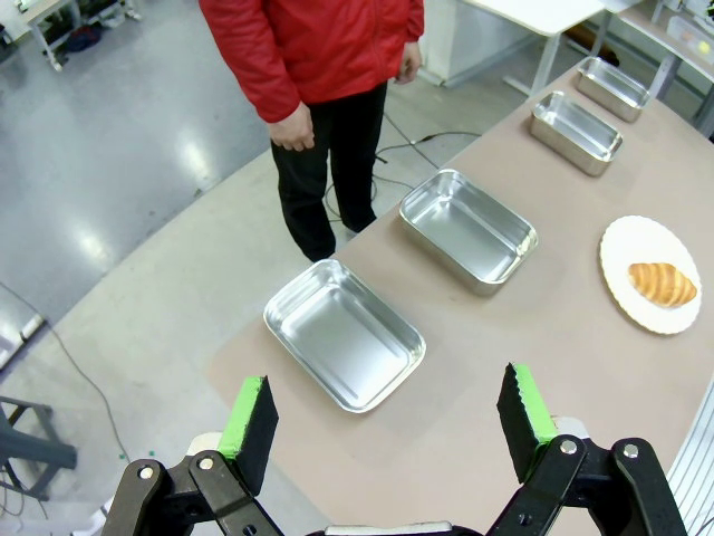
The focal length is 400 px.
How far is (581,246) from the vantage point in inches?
23.28

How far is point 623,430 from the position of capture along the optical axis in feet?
1.470

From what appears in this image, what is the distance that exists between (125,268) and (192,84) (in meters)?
1.360

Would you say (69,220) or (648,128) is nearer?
(648,128)

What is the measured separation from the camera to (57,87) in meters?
2.514

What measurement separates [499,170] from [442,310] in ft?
0.965

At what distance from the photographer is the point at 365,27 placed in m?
0.680

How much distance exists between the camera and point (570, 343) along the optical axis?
515 mm

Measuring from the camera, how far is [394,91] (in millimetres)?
2120

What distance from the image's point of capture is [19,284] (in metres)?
1.597

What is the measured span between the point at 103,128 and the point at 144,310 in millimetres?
1442

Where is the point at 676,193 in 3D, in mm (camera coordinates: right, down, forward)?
(667, -168, 647)

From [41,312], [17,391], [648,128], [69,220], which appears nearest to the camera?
[648,128]

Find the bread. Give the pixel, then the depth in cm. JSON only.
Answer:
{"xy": [661, 283], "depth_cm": 51.1}

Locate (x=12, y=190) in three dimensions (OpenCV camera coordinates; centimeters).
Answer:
(-227.3, -55.2, 193.5)

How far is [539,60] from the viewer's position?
7.722ft

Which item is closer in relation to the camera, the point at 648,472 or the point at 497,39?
the point at 648,472

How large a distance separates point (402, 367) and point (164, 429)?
3.889 ft
